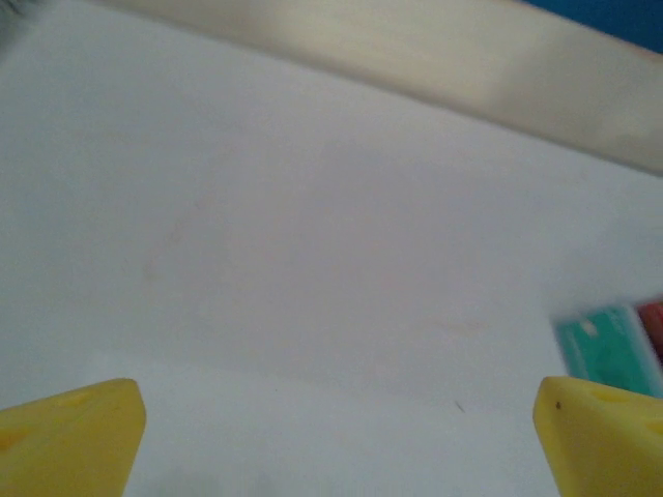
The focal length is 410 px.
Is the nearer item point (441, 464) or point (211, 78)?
point (441, 464)

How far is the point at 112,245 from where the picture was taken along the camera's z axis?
0.987 ft

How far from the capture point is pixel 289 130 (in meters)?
0.413

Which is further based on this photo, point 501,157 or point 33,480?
point 501,157

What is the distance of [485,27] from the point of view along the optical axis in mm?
448

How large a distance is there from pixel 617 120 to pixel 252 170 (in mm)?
494

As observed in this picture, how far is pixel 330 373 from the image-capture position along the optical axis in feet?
0.984

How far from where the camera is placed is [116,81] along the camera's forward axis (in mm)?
381

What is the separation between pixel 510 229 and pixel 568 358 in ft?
0.462

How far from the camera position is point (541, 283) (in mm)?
406

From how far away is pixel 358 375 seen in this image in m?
0.305

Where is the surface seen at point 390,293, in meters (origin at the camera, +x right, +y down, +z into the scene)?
(0.050, 0.039, 0.349)

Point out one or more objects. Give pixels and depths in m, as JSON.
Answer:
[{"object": "teal card", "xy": [606, 350], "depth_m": 0.338}]

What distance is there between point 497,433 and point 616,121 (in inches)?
18.23

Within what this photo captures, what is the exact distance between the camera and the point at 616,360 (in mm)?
329

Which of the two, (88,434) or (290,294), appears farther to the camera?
(290,294)

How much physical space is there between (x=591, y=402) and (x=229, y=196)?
31.8 cm

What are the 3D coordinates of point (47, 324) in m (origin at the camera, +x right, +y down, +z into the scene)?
(-0.185, 0.050, 0.262)
